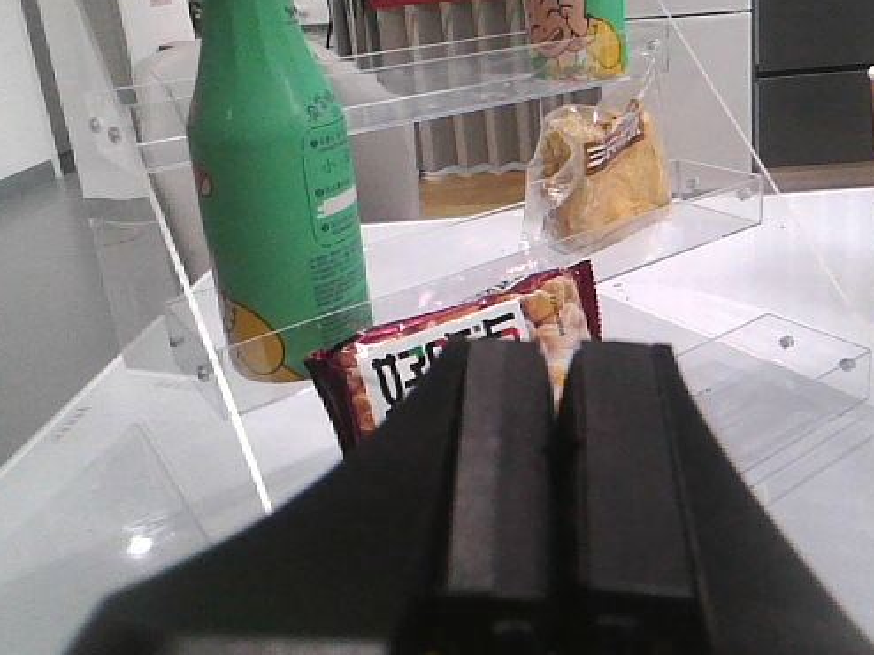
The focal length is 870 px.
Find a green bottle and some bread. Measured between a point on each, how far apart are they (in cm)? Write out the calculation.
Green bottle: at (268, 158), depth: about 35.5 cm
Bread: at (595, 167), depth: about 47.9 cm
Difference across the image: about 13.8 cm
Depth difference = 47.9 - 35.5 = 12.4 cm
Straight-line distance = sqrt(difference across the image^2 + depth difference^2) = sqrt(13.8^2 + 12.4^2) = 18.6 cm
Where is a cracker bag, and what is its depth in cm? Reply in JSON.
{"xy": [404, 349], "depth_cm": 35.9}
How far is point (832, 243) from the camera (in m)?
0.79
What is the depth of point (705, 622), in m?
0.07
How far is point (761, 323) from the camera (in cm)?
64.5
